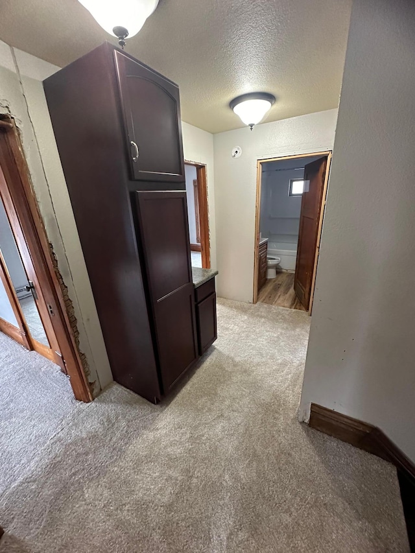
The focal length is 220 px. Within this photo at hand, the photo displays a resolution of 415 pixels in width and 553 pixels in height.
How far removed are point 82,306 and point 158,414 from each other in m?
1.00

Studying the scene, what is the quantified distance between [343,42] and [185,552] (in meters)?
2.69

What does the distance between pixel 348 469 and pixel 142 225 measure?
185 centimetres

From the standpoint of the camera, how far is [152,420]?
161 cm

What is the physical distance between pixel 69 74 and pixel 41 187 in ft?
2.03

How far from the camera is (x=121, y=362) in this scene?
182 centimetres

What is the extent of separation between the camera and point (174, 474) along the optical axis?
1278 millimetres

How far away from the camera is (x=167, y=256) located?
1.49 metres

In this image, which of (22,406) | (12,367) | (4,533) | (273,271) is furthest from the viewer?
(273,271)

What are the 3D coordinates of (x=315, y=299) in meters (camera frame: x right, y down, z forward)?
(0.64, 0.13, 1.29)

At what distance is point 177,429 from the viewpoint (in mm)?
1538

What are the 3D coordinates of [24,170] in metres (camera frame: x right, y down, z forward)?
(-1.06, -0.61, 1.26)

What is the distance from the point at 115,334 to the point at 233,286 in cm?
206

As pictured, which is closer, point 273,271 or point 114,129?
point 114,129

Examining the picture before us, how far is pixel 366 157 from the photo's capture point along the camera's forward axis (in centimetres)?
98

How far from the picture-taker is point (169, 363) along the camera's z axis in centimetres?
169

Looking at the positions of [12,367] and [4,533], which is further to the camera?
[12,367]

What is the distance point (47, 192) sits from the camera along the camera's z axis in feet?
4.43

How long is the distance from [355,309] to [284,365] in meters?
1.12

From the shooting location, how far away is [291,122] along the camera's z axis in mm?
2402

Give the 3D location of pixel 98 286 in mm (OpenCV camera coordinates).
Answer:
(-811, 77, 1623)

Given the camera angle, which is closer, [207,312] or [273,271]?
[207,312]

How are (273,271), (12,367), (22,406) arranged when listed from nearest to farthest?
(22,406), (12,367), (273,271)
